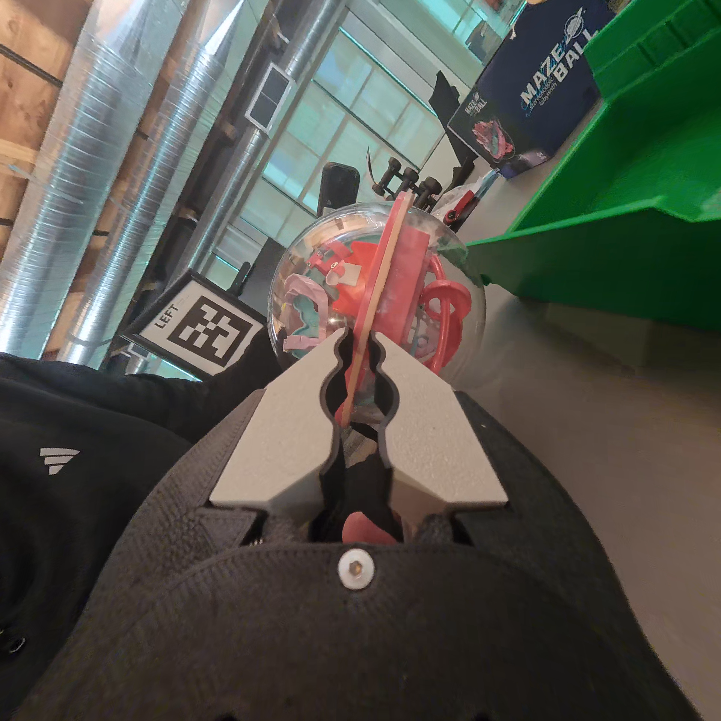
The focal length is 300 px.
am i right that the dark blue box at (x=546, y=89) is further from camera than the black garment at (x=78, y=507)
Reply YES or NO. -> YES
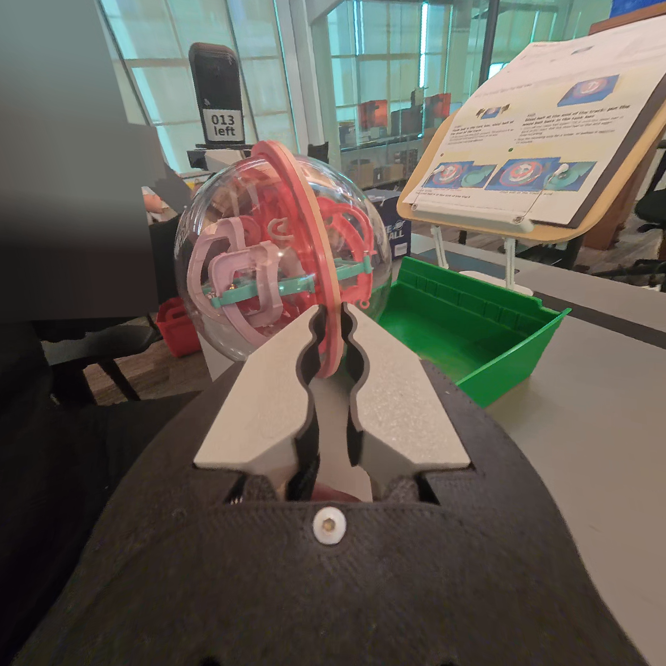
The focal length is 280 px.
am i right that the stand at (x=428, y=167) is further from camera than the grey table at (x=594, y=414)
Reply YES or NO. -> YES
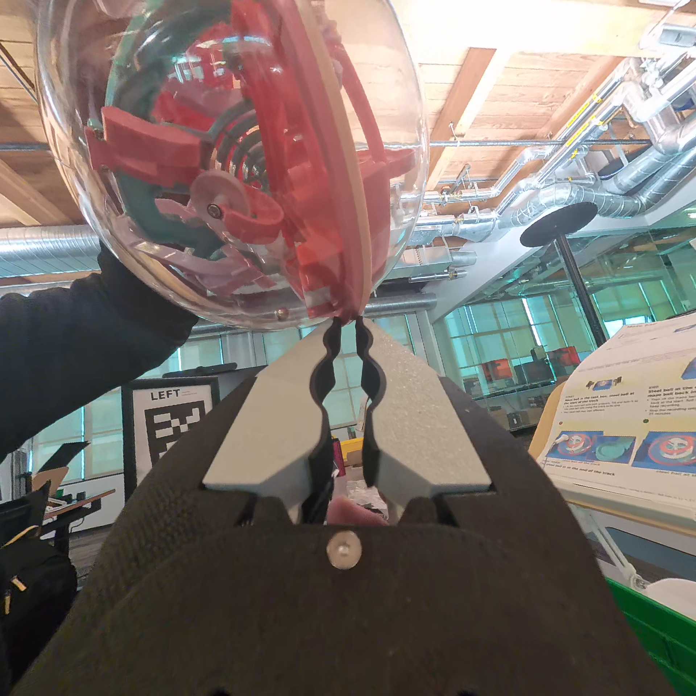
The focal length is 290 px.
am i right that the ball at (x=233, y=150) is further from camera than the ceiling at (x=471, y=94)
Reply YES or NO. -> NO
